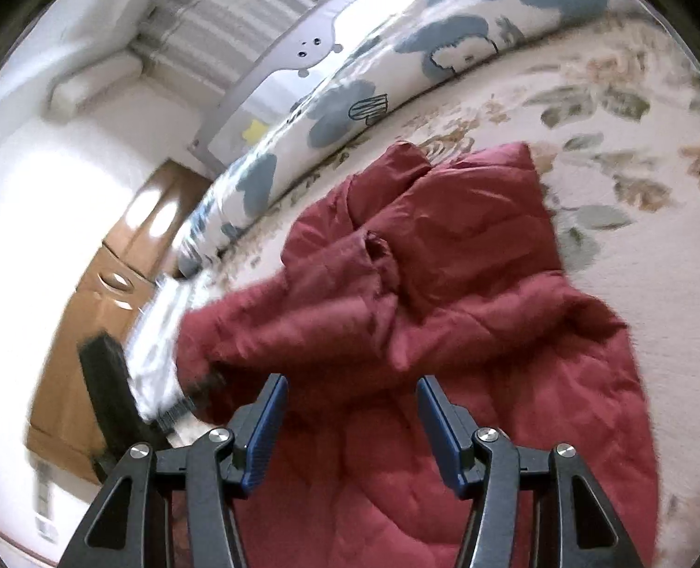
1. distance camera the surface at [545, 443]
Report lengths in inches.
Roughly 4.3 in.
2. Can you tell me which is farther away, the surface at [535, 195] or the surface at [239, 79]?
The surface at [239, 79].
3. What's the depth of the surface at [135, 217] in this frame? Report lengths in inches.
Roughly 46.7 in.
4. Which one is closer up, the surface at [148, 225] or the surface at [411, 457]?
The surface at [411, 457].
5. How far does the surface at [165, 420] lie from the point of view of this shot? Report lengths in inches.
Roughly 6.0 in.
